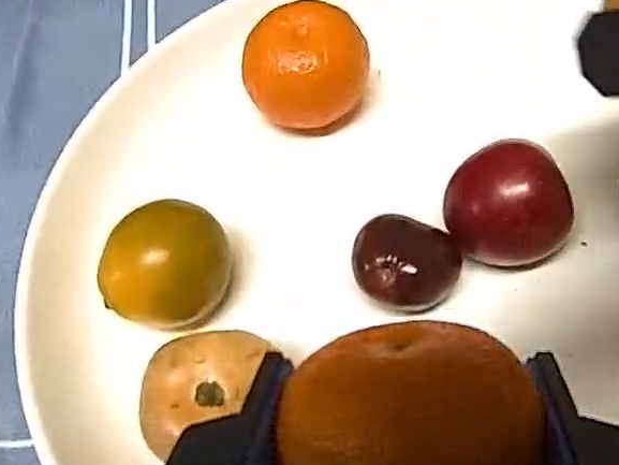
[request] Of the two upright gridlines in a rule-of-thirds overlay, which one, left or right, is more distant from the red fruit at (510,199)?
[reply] left
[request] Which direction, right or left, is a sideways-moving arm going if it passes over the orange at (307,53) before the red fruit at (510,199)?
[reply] right
